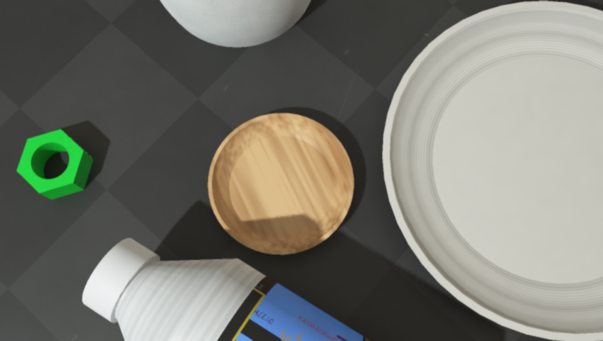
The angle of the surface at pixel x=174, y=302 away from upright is 55 degrees.
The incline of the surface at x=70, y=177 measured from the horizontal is 1 degree.
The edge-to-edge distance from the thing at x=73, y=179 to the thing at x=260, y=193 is 5.6 centimeters.
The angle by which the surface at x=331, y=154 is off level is 43 degrees.
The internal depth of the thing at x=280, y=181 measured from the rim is 0.8 centimeters.
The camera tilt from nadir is 15 degrees.
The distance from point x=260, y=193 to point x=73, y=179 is 8.1 centimeters.
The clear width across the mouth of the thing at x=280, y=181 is 6.0 centimeters.
